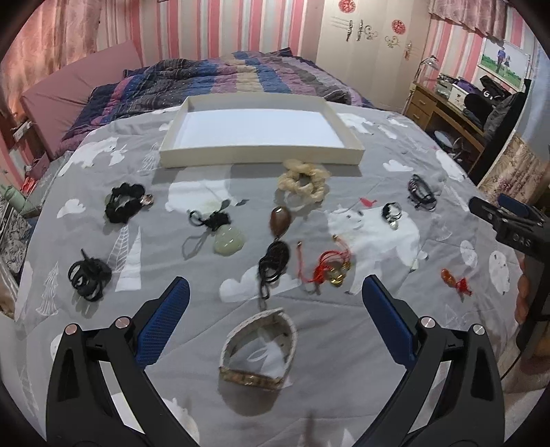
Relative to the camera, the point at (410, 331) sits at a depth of 0.060 metres.
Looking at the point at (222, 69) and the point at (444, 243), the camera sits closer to the point at (444, 243).
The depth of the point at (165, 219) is 0.242 metres.
